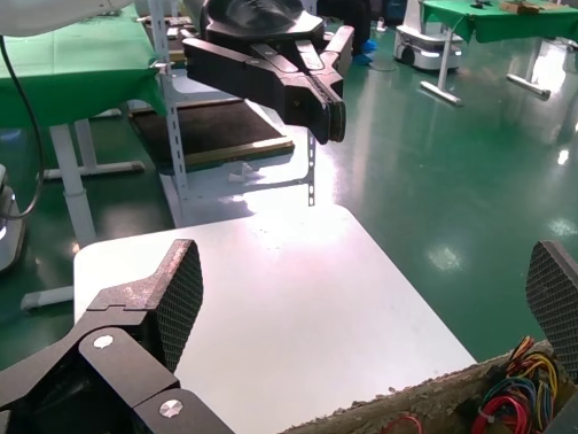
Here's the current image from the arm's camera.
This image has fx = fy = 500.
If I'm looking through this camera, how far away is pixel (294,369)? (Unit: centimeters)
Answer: 70.6 centimeters
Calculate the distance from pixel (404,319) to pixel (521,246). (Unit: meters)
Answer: 1.518 meters
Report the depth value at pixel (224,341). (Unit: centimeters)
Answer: 76.4 centimeters
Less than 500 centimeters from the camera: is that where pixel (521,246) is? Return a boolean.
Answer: true
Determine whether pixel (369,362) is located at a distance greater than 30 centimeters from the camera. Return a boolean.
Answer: true
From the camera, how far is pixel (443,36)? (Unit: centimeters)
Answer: 401.4 centimeters
